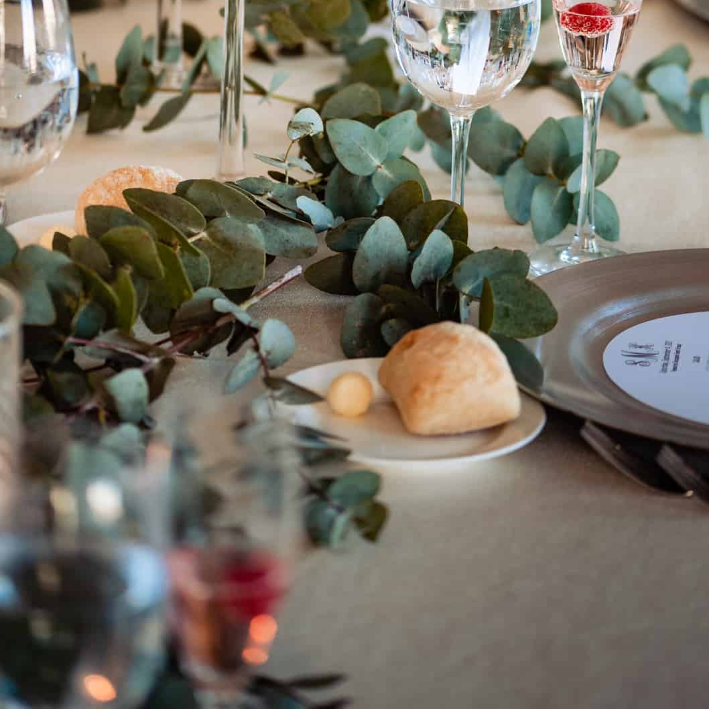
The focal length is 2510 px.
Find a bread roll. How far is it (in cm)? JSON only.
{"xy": [450, 380], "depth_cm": 131.0}
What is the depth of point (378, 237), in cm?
142.4
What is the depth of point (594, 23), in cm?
151.1
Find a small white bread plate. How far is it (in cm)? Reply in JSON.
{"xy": [391, 431], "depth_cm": 132.0}
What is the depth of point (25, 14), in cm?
138.7
